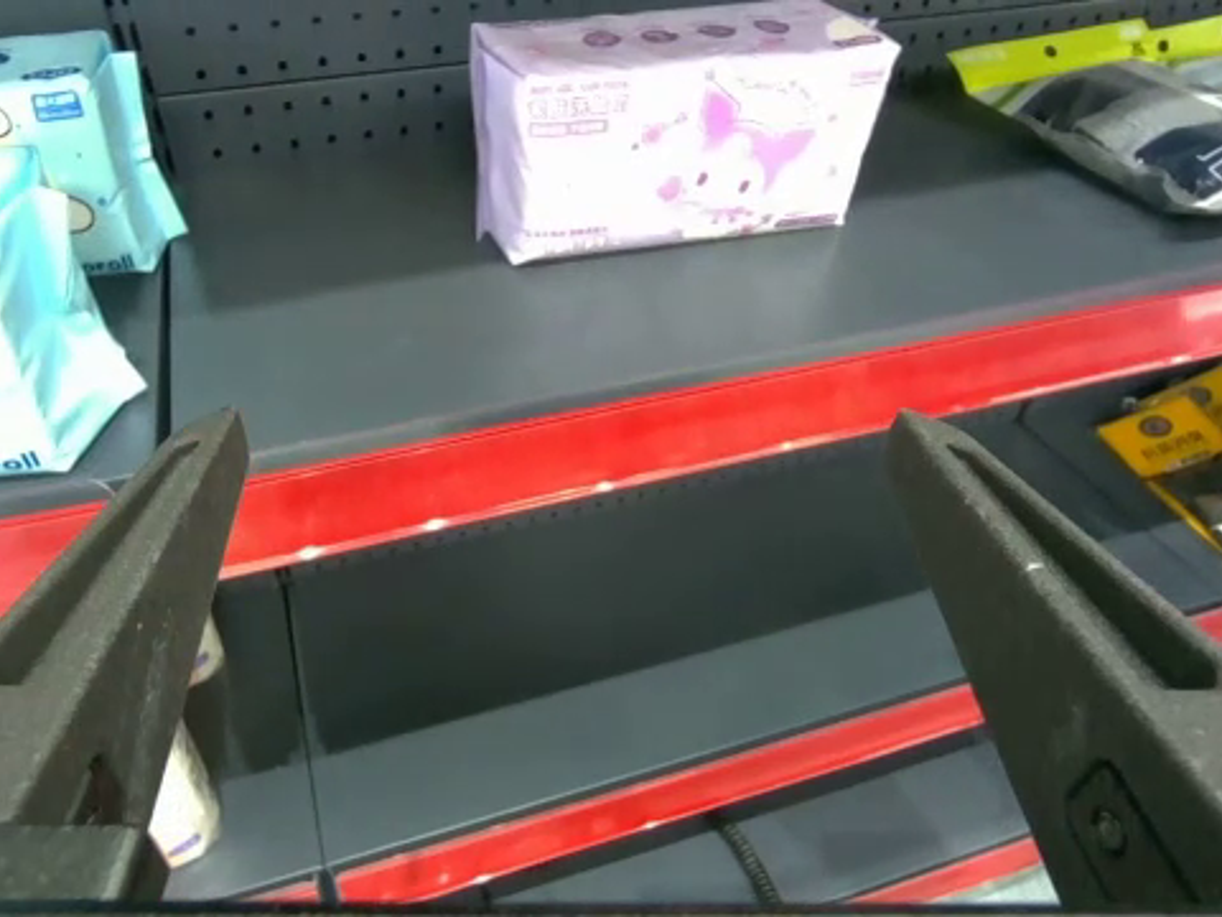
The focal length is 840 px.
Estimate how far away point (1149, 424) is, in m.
0.928
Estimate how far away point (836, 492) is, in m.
0.903
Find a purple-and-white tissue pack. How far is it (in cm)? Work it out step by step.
Position in the image: (675, 123)
Endpoints: (478, 145), (874, 114)
Size in the image = sqrt((874 - 478)^2 + (145 - 114)^2) = 397 px
True size ≈ 21.0 cm
Distance = focal length * true size / size in the image = 840 * 21.0 / 397 = 44.4 cm
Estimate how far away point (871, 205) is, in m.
0.508
